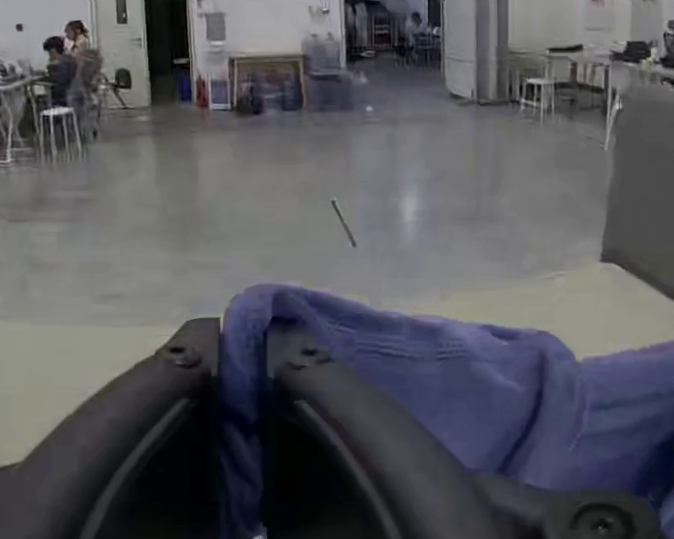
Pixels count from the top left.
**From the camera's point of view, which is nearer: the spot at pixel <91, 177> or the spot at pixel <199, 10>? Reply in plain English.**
the spot at pixel <91, 177>

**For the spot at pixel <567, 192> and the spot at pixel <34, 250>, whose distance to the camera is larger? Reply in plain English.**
Looks like the spot at pixel <567, 192>.

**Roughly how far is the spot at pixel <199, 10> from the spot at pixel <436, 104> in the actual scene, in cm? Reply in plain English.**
My estimate is 357 centimetres.

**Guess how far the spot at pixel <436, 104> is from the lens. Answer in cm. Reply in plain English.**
Depth: 650 centimetres.

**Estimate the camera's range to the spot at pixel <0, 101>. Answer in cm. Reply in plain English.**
The spot at pixel <0, 101> sits about 410 centimetres away.

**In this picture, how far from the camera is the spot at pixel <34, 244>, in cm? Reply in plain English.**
Somewhere near 249 centimetres.

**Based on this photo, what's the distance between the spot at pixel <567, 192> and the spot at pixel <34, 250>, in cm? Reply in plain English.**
Somewhere around 350 centimetres.

